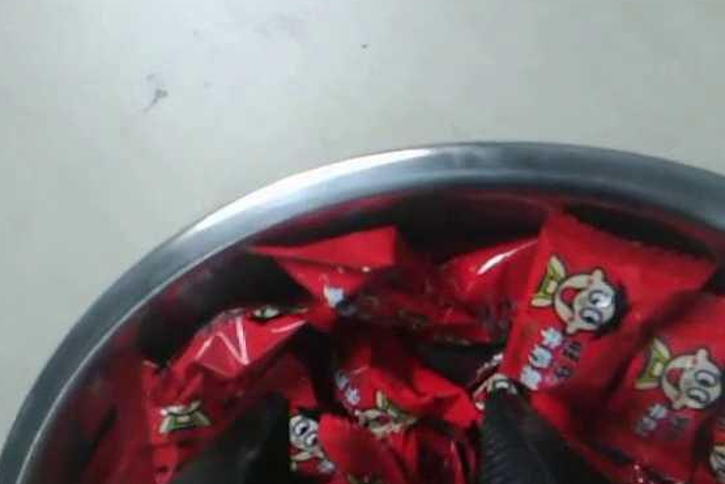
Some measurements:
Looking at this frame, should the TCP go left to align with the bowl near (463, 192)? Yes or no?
No.

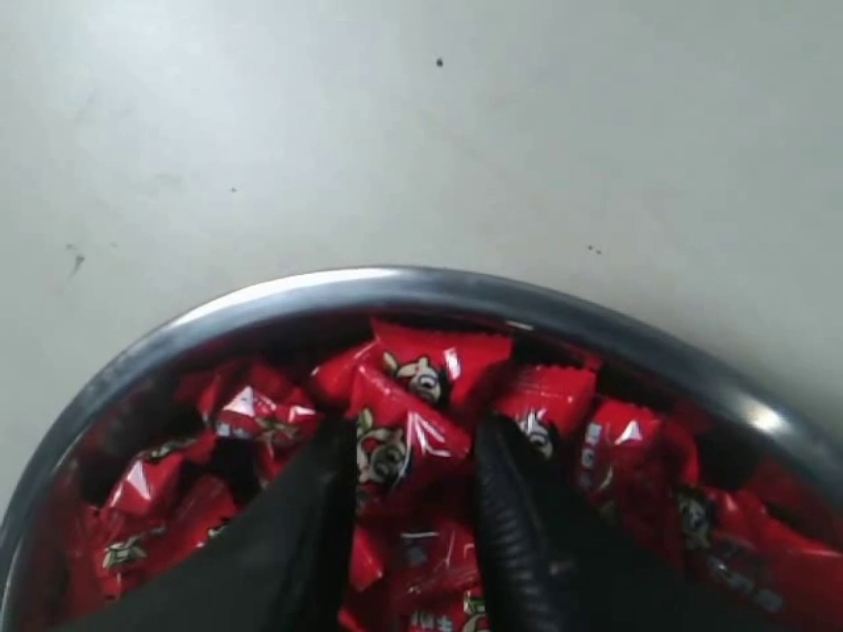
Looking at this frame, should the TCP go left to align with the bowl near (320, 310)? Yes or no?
Yes.

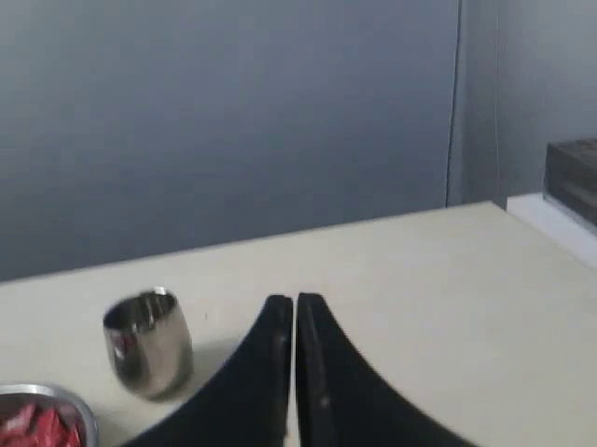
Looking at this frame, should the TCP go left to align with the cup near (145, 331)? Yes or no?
Yes.

